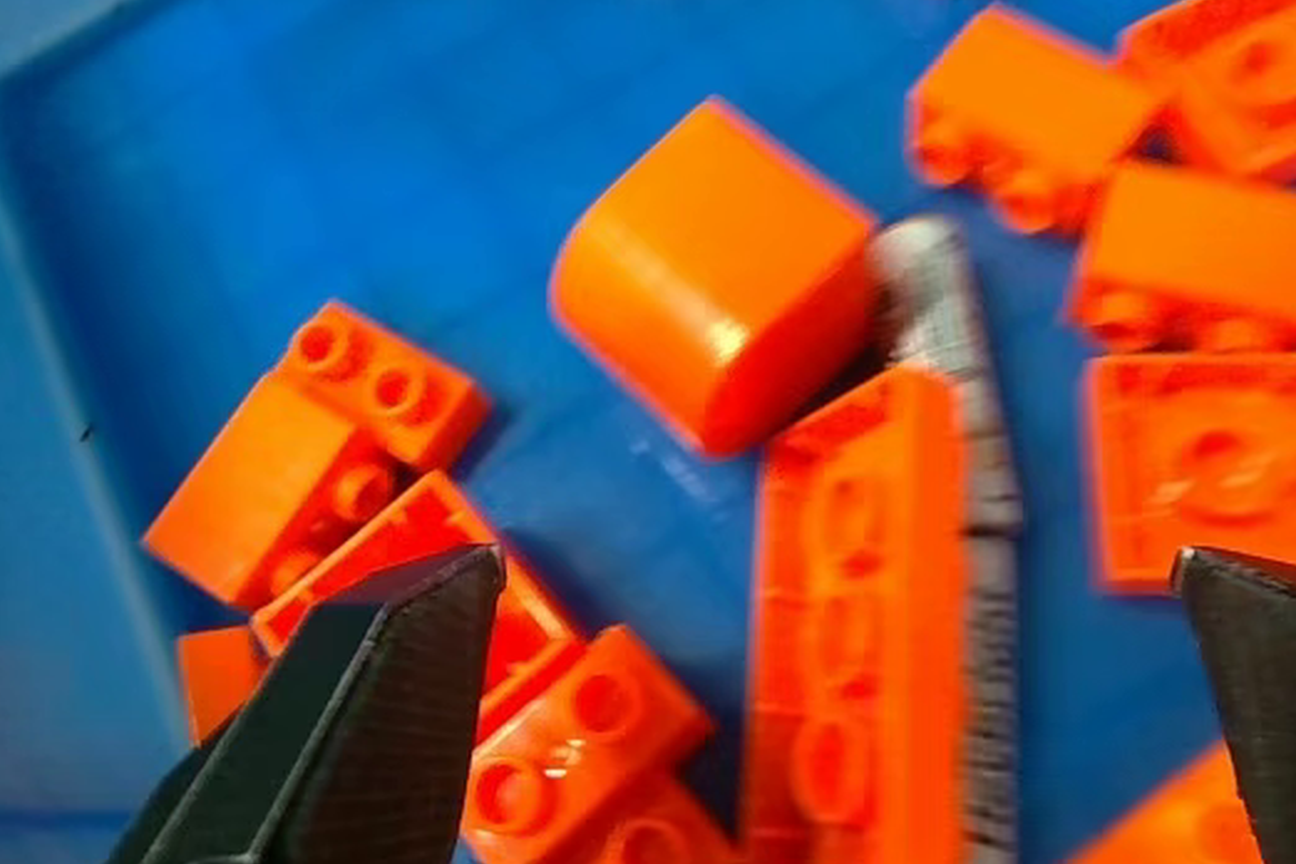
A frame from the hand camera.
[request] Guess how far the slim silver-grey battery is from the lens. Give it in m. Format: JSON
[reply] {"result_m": 0.125}
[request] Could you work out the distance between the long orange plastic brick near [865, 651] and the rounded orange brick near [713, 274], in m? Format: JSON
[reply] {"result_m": 0.052}
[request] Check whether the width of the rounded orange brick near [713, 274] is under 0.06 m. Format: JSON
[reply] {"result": true}
